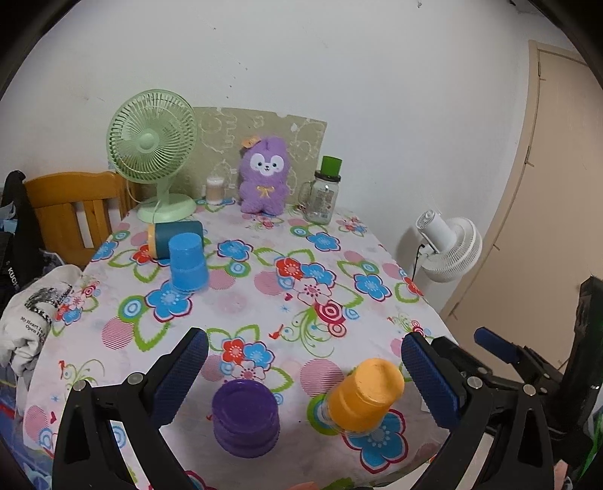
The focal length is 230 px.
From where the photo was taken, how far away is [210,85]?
464 mm

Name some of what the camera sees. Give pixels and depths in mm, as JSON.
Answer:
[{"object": "orange cup", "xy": [364, 401], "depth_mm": 179}, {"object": "blue cup", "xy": [187, 262], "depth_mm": 314}, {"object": "flowered table", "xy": [264, 302], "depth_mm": 362}, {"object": "purple cup", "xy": [245, 418], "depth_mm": 143}, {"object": "green fan", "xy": [153, 151], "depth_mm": 365}, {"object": "purple plush", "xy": [266, 177], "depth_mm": 580}]

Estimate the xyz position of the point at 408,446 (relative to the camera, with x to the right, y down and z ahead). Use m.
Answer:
(0.128, 0.222, 0.192)

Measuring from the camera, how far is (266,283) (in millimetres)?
398

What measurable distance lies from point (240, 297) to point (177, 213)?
33.1cm

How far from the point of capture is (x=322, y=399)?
0.243 metres

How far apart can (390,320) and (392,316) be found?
12 millimetres

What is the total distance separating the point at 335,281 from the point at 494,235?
3.700 ft

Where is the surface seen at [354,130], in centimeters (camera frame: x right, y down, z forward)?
(16.5, -42.1, 64.0)

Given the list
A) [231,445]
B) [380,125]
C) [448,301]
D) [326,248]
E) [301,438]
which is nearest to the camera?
[231,445]

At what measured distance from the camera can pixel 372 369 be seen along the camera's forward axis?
0.202 m

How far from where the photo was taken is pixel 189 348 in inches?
3.53

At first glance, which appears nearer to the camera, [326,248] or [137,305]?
[137,305]

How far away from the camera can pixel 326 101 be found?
22.37 inches

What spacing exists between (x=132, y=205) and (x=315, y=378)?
694 millimetres

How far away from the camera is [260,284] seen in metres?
0.395

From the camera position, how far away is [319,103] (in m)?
0.568

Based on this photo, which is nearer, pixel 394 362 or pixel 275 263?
pixel 394 362
